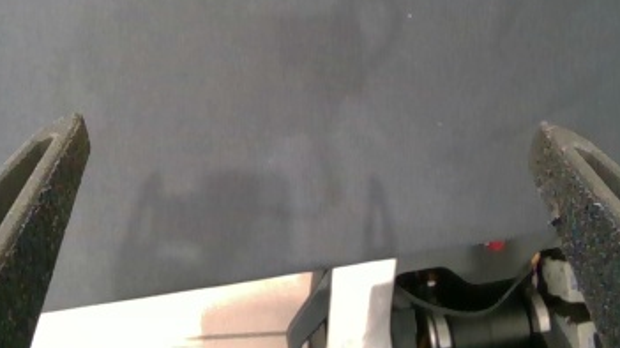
At what distance from the camera does the surface at 230,170 appear? In centimeters, please.
=> 27.4
Is the surface at 454,142 nearer than 43 centimeters to the camera or not?
=> Yes
Is the surface at 465,48 nearer to the camera than the surface at 543,313, or the other way round?
=> surface at 465,48
